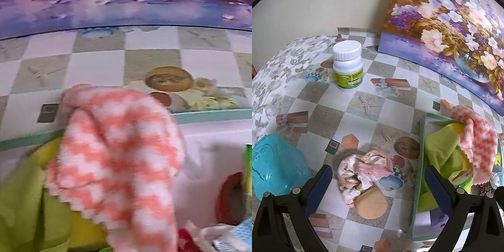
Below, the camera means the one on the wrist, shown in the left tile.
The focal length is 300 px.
**camera to the surface at column 18, row 146 distance pls**
The z-distance from the camera to the surface at column 18, row 146 is 26.4cm.

**From where this photo was taken, how far away is the surface at column 122, row 241?**
Seen from the camera, the surface at column 122, row 241 lies at a depth of 18.2cm.

**I need to know which is nearer the camera, the surface at column 20, row 180 or the surface at column 135, row 233.**
Comparing how far the surface at column 20, row 180 and the surface at column 135, row 233 are from the camera, the nearer is the surface at column 135, row 233.

